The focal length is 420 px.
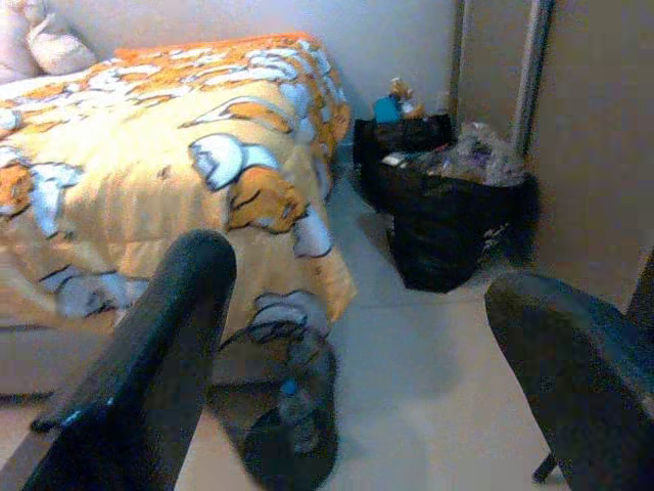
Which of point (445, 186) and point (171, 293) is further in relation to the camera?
point (445, 186)

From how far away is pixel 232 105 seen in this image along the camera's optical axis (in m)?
0.877

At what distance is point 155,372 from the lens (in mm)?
64

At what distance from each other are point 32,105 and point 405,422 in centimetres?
127.0

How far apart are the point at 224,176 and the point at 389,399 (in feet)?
2.067

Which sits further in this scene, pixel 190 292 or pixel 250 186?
pixel 250 186

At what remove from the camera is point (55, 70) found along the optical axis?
1.655 metres

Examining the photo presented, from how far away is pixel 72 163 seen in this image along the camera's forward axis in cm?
76.6

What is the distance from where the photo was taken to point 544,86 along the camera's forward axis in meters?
1.112

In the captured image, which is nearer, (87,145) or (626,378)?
(626,378)

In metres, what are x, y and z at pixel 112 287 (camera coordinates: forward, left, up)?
(0.786, 0.411, -0.079)

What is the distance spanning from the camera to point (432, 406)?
952 mm

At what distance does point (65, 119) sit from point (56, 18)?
3.485 ft

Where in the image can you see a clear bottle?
(298, 393)

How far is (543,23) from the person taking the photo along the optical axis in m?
1.071

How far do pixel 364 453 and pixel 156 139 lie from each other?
750 mm

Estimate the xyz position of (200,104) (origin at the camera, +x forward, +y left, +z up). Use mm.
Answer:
(907, 283, 305)

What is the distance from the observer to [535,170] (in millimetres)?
1209
